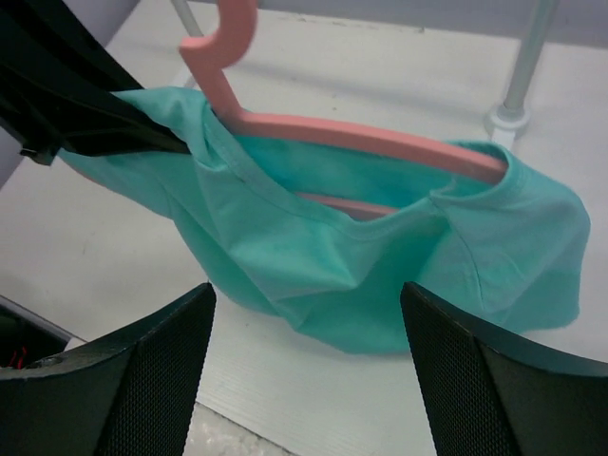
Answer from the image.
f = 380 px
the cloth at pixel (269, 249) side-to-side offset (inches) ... left by 1
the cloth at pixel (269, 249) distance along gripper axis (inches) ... 3
